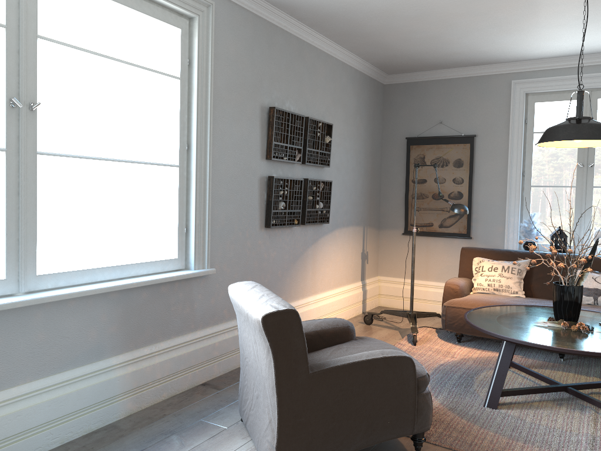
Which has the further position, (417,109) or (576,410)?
(417,109)

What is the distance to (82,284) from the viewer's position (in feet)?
9.19

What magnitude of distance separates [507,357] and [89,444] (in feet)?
7.98

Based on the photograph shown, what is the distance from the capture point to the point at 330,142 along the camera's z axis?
495 centimetres

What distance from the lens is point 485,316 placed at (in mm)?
3614

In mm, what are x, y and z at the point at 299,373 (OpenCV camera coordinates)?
(-4, 661, 2279)

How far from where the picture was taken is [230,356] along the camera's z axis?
12.5ft

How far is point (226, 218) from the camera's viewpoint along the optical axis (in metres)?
3.74

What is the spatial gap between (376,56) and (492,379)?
3.42 meters

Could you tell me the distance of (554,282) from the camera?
11.4ft

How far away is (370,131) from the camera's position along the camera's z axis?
592 centimetres

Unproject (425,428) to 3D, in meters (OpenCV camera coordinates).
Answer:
(0.60, 1.00, 2.52)

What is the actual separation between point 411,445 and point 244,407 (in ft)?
2.95

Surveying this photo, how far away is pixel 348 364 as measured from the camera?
236 cm

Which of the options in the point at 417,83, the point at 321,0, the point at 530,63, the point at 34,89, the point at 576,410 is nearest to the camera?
the point at 34,89

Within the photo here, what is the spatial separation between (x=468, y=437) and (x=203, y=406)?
5.02 feet

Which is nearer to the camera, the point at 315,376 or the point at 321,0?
the point at 315,376

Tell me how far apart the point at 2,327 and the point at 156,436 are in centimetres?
95

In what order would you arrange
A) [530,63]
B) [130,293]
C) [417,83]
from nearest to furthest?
[130,293] < [530,63] < [417,83]

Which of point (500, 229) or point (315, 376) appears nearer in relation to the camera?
point (315, 376)

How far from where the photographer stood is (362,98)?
18.6 feet

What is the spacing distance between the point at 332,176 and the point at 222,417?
2.77 metres

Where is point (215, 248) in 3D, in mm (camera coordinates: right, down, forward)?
(-596, 187, 3656)
